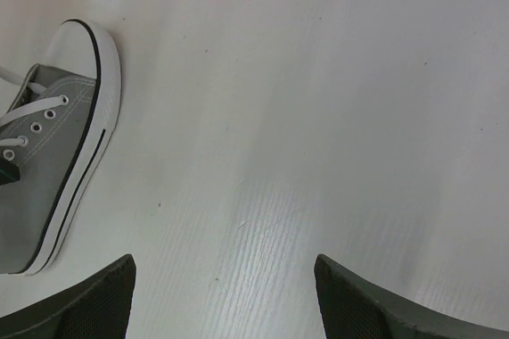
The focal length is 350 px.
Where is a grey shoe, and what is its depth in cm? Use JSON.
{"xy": [13, 231], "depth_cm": 30.8}
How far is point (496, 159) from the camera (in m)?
0.202
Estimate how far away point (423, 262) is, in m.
0.213
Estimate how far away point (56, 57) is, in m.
0.349
